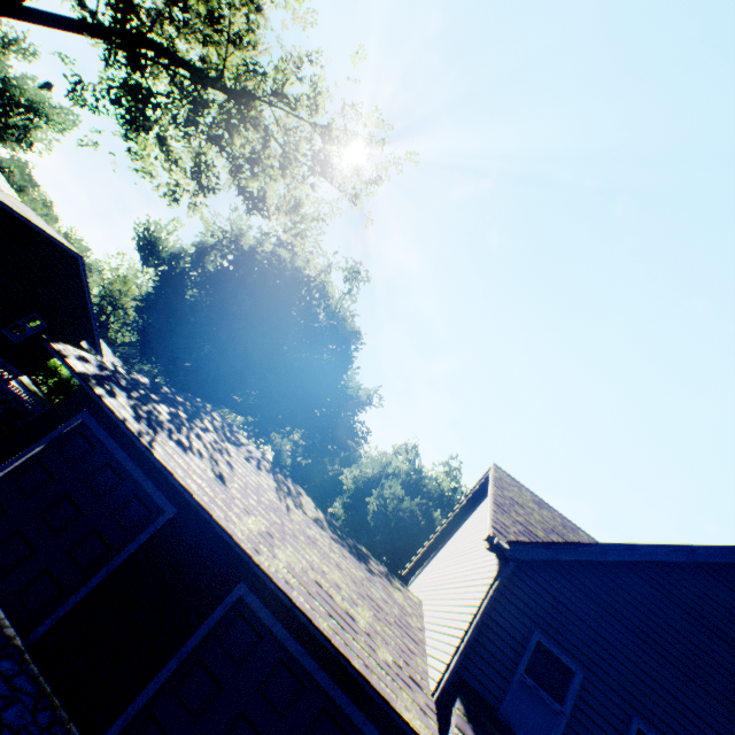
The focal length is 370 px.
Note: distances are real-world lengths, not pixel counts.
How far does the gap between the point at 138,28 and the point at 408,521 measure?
1506 inches

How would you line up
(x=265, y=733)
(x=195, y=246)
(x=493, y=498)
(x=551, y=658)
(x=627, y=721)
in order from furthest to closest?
(x=195, y=246) → (x=551, y=658) → (x=493, y=498) → (x=627, y=721) → (x=265, y=733)

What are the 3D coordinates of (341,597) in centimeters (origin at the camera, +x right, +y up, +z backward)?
(-53, -468, -747)

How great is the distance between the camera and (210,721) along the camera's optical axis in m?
6.15

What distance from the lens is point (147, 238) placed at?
3259 cm

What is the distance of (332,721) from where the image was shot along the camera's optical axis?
6301mm

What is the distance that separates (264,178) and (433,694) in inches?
524

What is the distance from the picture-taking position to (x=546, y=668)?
47.6 ft

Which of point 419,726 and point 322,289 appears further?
point 322,289

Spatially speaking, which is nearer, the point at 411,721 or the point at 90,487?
the point at 411,721

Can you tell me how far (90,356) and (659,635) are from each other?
1415cm

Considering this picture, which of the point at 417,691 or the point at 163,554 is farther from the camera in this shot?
the point at 163,554

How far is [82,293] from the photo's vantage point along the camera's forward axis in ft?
64.3

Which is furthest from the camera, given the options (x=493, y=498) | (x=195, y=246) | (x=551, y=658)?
(x=195, y=246)

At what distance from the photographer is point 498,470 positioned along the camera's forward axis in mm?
13898

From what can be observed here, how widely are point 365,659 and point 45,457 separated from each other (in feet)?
25.9

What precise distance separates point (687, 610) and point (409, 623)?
597 cm

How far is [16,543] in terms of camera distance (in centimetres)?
721

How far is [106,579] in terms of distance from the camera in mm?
7004

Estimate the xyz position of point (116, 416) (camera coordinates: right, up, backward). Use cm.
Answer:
(-509, -99, -745)

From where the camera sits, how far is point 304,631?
22.6 ft

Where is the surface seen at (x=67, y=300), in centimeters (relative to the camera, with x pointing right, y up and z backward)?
(-1571, 351, -1922)

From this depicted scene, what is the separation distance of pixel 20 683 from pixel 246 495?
4.32 meters
